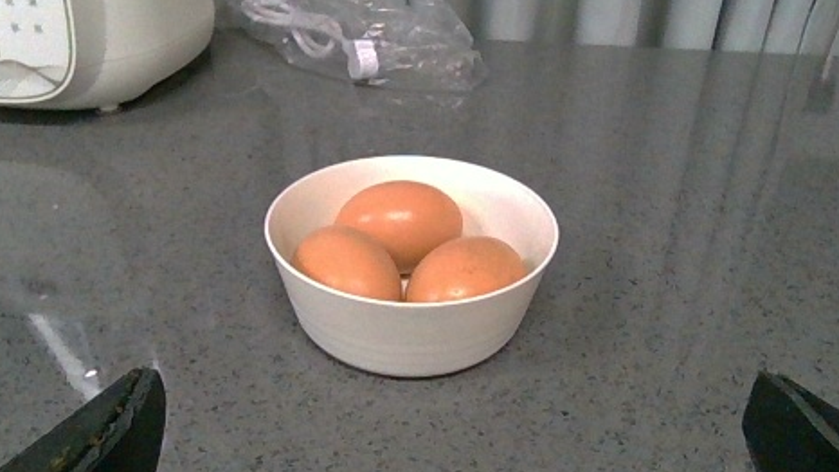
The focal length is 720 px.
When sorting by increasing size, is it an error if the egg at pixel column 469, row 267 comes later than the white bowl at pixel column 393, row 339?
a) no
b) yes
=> b
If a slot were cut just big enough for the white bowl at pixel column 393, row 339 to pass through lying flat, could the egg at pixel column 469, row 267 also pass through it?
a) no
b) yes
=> b
